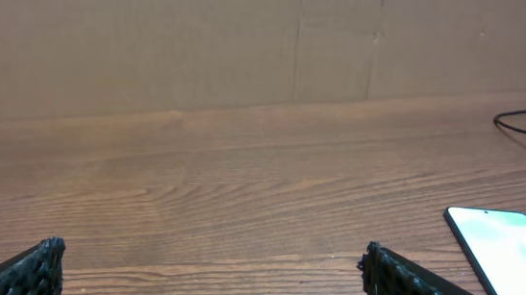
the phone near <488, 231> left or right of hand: right
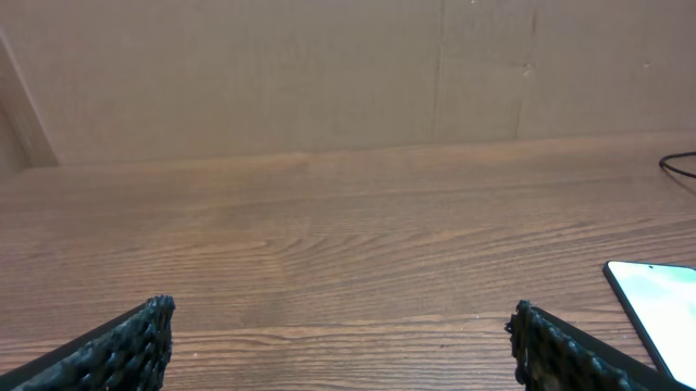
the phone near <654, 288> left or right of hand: right
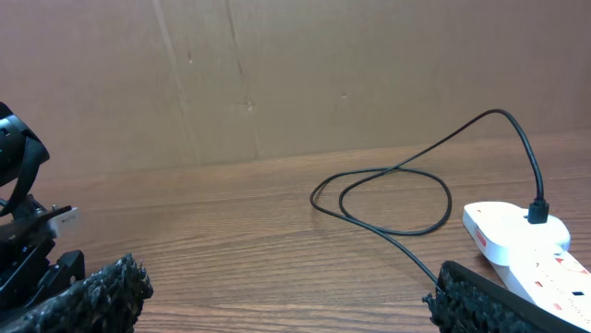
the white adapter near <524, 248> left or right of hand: right
